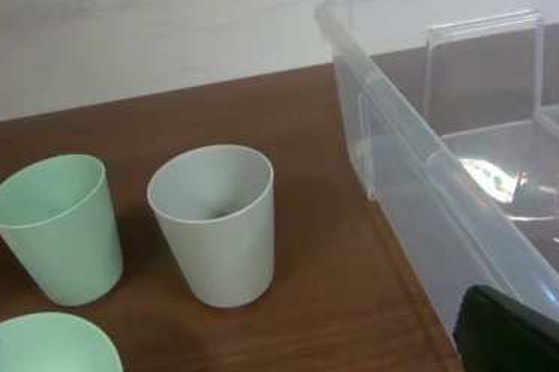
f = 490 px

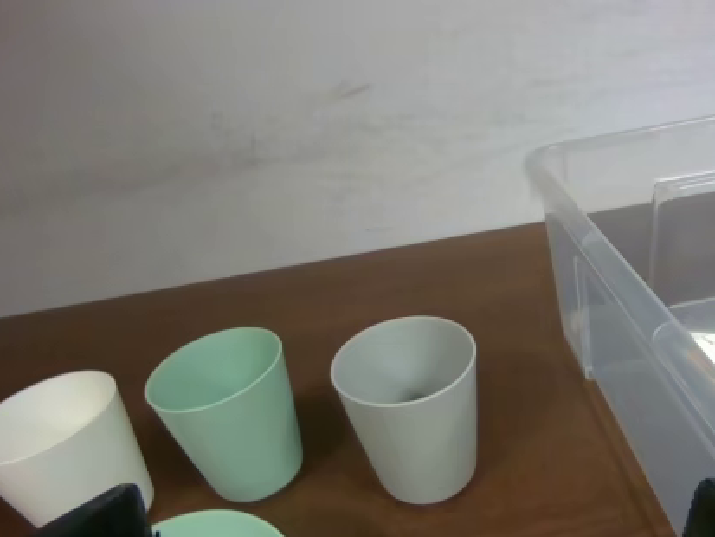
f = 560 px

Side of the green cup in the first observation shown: left.
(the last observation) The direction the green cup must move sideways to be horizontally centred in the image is right.
